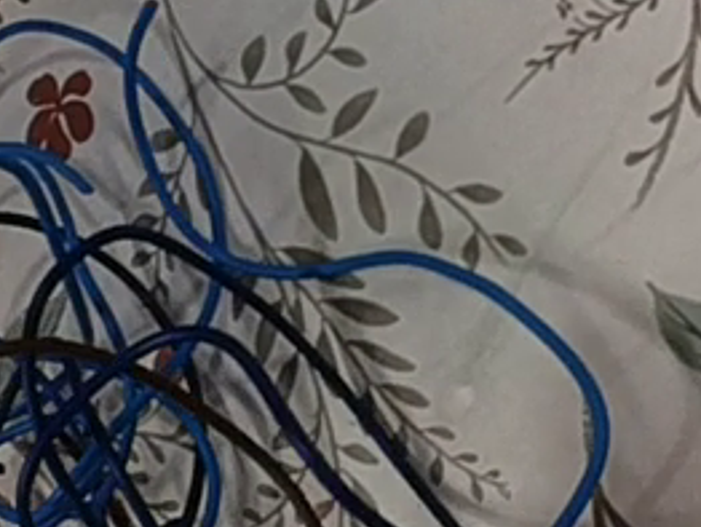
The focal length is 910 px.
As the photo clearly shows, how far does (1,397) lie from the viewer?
14.9 cm

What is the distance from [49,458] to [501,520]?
68 millimetres

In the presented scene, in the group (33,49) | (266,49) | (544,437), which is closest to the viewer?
(544,437)

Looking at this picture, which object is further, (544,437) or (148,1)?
(148,1)

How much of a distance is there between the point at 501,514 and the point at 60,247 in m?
0.081

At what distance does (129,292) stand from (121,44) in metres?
0.041

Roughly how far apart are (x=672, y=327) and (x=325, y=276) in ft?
0.158

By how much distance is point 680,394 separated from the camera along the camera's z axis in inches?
4.24

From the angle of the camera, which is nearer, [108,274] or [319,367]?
[319,367]

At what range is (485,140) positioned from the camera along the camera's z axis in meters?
0.120

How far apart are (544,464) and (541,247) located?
0.028 m

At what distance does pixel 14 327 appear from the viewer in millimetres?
152

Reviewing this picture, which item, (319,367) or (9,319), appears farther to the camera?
(9,319)

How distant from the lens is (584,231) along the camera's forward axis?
0.114 metres

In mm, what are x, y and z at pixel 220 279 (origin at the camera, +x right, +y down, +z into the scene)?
(-19, 2, 131)

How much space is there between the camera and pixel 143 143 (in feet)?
0.465

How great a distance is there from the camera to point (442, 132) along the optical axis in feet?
0.402

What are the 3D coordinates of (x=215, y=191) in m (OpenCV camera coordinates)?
(-0.020, -0.011, 0.136)

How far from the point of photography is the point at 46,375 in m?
0.143

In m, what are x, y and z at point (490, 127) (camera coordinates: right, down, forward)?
(0.019, -0.018, 0.120)

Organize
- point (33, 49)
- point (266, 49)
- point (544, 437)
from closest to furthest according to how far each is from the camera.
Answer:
point (544, 437) < point (266, 49) < point (33, 49)

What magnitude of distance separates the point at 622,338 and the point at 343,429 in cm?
4.0

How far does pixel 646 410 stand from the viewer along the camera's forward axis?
10.9 cm
